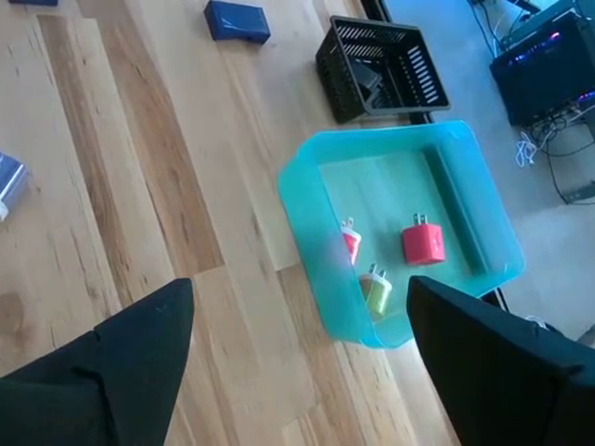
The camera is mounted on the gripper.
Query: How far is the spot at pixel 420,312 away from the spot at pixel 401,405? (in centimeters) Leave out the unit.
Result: 33.8
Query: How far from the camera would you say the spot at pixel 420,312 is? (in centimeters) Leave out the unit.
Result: 10.1
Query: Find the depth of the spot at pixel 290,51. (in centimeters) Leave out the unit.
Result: 44.4
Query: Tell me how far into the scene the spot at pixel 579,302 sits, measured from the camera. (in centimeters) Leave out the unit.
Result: 233.2
